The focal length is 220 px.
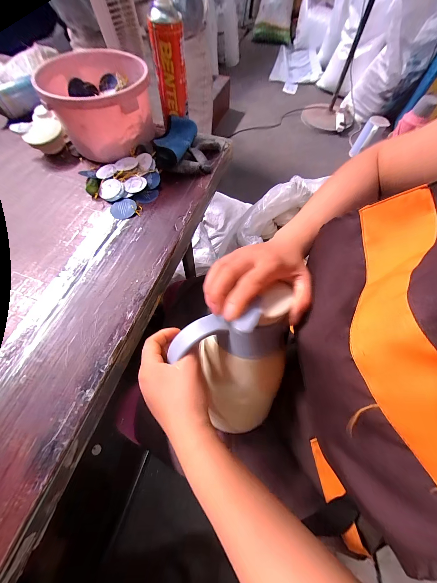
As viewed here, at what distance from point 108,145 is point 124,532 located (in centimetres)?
120.8

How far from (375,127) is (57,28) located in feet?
6.481

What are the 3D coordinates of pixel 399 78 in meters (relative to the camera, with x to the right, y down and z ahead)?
(1.094, -1.288, 1.318)

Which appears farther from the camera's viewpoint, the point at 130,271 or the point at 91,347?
the point at 130,271

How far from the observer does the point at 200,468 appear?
0.188 meters

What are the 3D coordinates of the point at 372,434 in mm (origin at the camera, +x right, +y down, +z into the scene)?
(109, 101, 155)

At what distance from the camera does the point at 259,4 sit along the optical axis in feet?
5.278

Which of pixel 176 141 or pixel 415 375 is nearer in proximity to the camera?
pixel 415 375

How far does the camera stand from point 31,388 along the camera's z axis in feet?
1.007

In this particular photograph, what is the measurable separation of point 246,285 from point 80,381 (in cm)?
28.0

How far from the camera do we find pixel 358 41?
4.266 ft

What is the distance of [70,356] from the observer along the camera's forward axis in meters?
0.326

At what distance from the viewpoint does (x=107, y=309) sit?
1.188 ft

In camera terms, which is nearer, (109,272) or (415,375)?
(415,375)

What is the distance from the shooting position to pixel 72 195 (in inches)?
18.67

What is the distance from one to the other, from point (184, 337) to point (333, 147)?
6.313 ft

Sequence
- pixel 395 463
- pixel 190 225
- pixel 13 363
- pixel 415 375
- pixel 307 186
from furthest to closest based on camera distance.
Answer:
pixel 307 186 → pixel 190 225 → pixel 13 363 → pixel 395 463 → pixel 415 375

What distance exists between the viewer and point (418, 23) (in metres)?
1.166

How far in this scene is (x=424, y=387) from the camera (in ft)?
0.387

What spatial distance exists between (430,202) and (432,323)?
0.121 metres

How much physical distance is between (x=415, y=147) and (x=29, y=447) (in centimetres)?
62.0

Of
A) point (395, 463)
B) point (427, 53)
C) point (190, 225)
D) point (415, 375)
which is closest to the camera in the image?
point (415, 375)

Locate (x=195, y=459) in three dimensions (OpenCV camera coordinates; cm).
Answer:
(-2.0, 14.8, 19.2)
